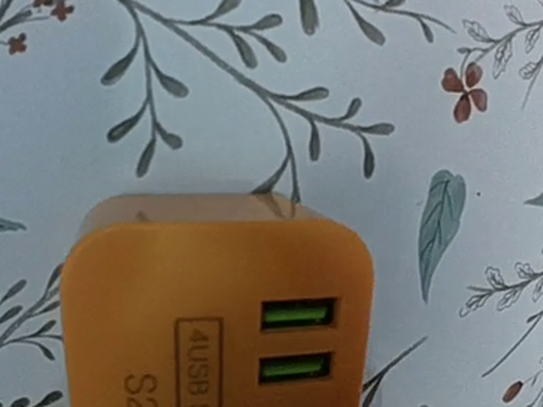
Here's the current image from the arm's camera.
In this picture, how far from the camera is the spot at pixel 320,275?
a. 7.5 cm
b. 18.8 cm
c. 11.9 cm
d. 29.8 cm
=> a
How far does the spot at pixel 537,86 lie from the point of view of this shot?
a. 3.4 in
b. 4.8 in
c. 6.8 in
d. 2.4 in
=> b
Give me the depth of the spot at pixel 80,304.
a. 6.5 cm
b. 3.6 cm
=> a
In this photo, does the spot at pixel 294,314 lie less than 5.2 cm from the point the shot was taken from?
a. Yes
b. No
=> b
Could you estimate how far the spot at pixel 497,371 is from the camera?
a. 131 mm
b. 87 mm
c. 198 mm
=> a
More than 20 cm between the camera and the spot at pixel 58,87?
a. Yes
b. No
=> b
